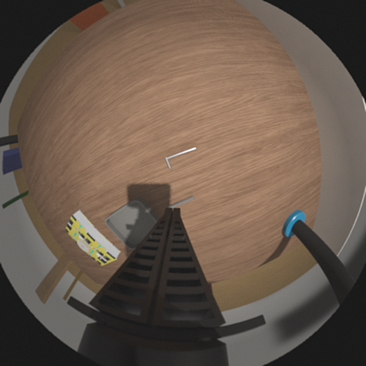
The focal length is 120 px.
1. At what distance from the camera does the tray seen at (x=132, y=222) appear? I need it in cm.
26.5
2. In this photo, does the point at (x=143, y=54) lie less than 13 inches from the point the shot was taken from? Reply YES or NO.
YES
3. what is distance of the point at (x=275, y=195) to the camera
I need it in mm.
238
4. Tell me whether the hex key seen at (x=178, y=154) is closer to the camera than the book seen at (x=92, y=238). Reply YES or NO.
YES
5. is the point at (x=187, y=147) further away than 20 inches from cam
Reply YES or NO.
NO
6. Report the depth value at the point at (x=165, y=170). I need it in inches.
9.0
